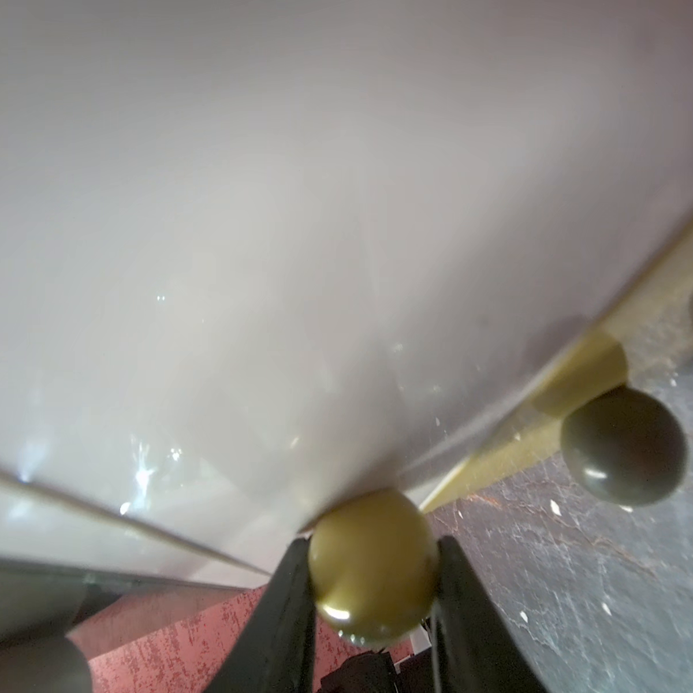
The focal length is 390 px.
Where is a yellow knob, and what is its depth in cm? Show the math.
Location: (372, 544)
Edges: (311, 582), (438, 557)
Apparent span = √((438 − 311)² + (582 − 557)²) = 129 px
Actual span ≈ 2.7 cm
Depth = focal length × actual span / apparent span = 390 × 2.7 / 129 = 8.2 cm
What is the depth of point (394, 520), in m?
0.086
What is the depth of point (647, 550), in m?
0.148
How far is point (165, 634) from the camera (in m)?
0.636
